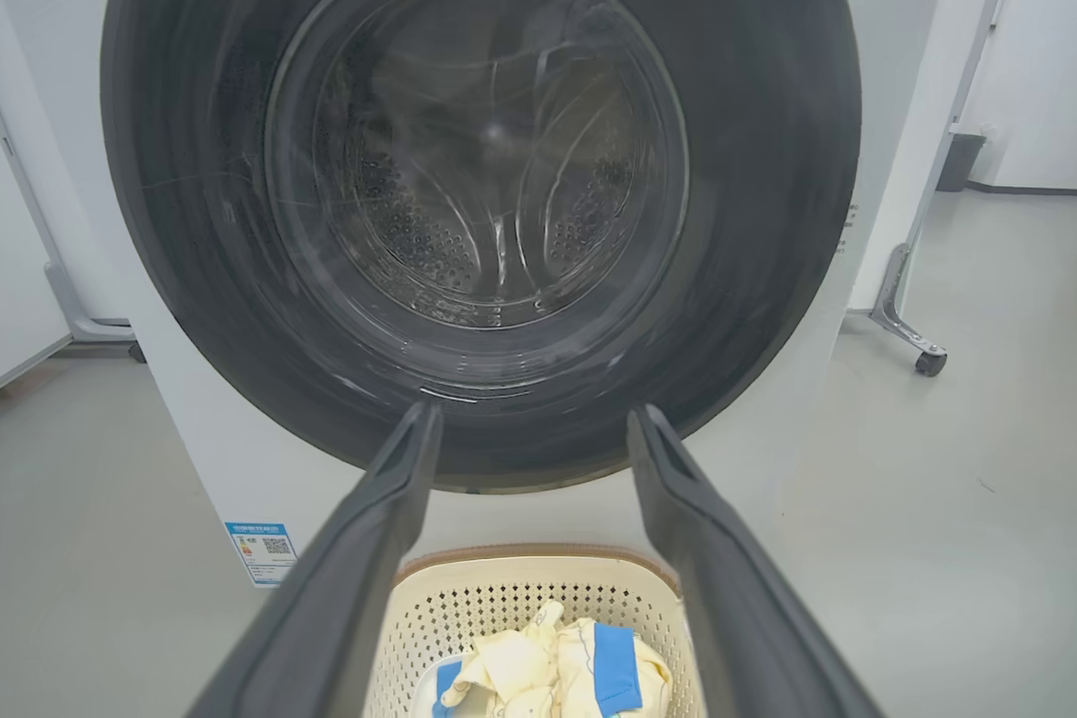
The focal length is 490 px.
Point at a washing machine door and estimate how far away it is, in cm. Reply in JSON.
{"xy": [191, 247], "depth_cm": 33.8}
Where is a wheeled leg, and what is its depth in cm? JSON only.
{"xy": [907, 337], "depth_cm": 105.2}
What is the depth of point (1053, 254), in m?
1.704
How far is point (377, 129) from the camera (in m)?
0.365
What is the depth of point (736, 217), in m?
0.331
